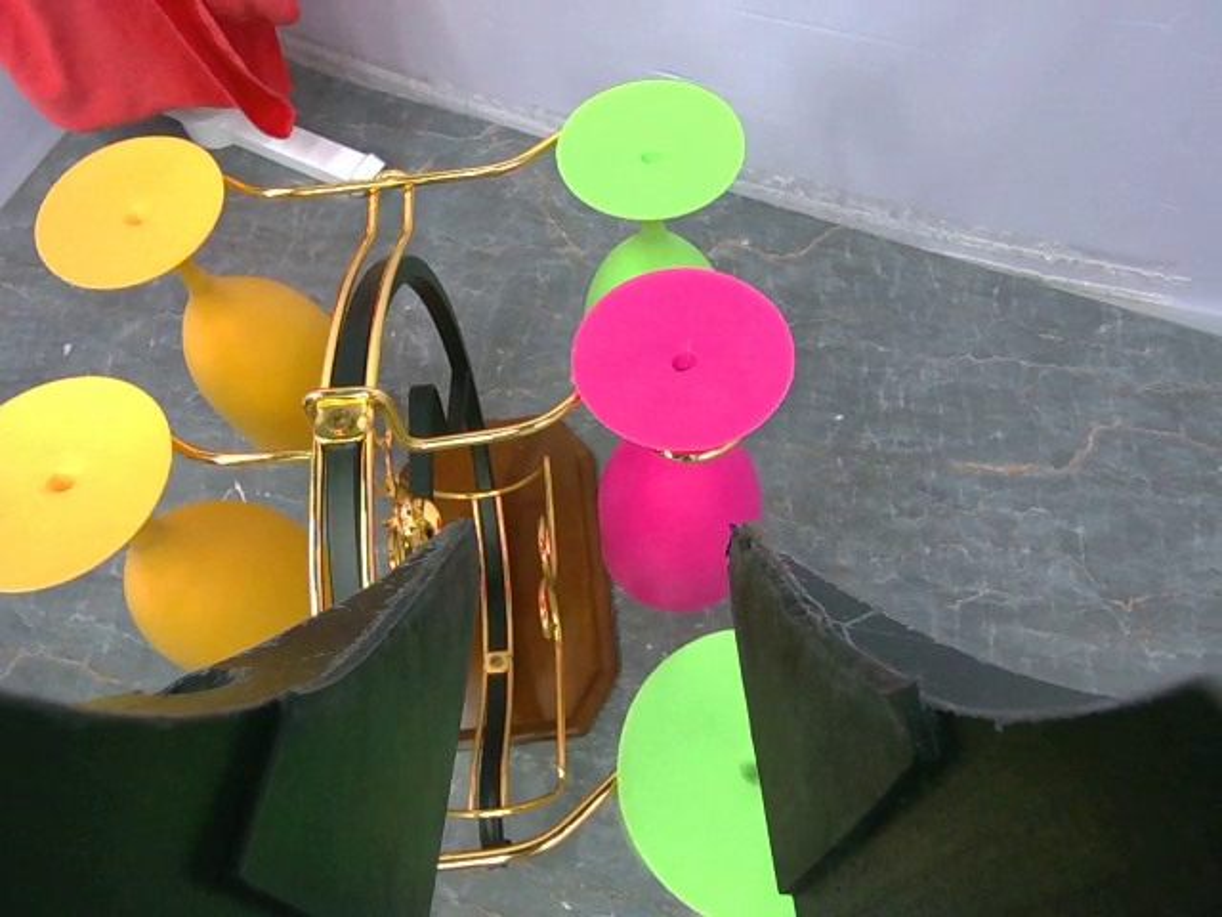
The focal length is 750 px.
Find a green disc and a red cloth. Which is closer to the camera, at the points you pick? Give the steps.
Green disc: at (655, 148), depth ≈ 29.9 cm
Red cloth: at (96, 62), depth ≈ 52.8 cm
Comparison: 29.9 < 52.8
Closer to the camera: green disc
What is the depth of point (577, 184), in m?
0.29
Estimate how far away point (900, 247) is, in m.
0.57
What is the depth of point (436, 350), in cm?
56.7
